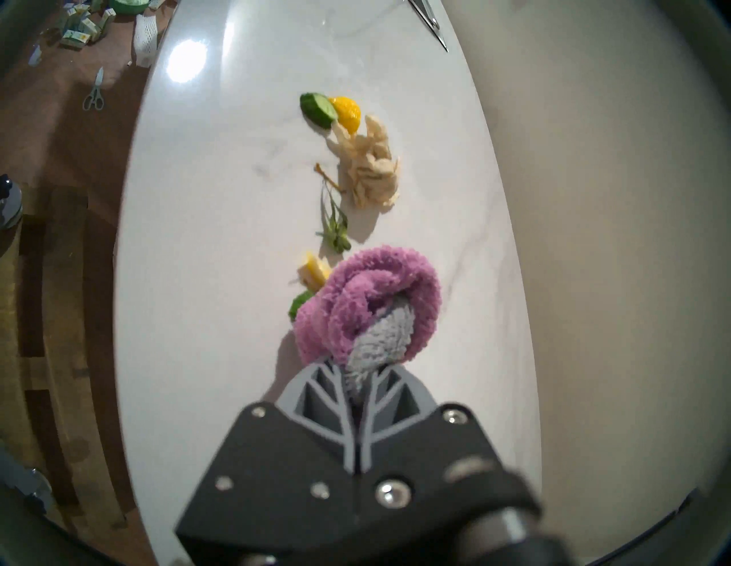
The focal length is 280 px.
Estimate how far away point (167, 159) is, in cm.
10.3
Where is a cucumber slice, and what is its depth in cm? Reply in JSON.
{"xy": [318, 109], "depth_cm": 17.2}
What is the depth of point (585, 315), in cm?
74.5
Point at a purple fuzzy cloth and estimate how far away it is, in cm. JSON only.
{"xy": [361, 287], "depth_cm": 10.0}
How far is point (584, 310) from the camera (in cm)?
74.7
